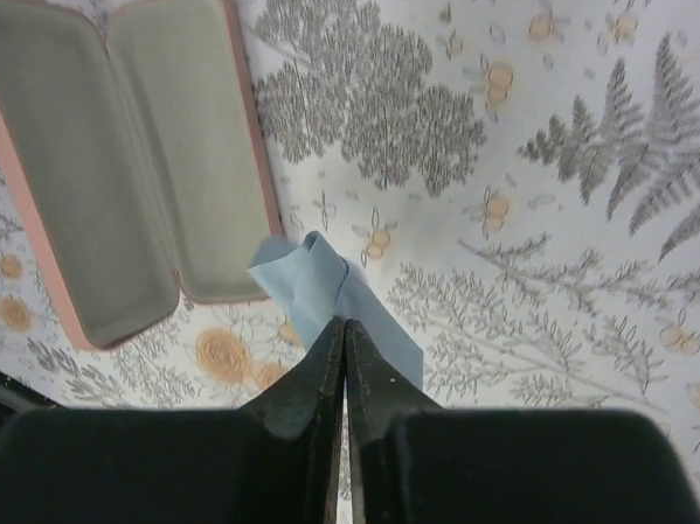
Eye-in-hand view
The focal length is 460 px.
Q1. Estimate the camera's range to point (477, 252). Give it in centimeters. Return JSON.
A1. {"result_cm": 23.5}

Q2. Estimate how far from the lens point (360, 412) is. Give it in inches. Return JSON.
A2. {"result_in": 2.9}

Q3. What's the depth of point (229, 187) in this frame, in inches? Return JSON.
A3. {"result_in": 10.3}

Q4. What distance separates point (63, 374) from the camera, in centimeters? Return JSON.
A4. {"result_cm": 34.4}

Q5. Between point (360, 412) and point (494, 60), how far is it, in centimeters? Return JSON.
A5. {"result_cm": 18.8}

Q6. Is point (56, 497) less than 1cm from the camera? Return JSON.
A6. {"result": false}

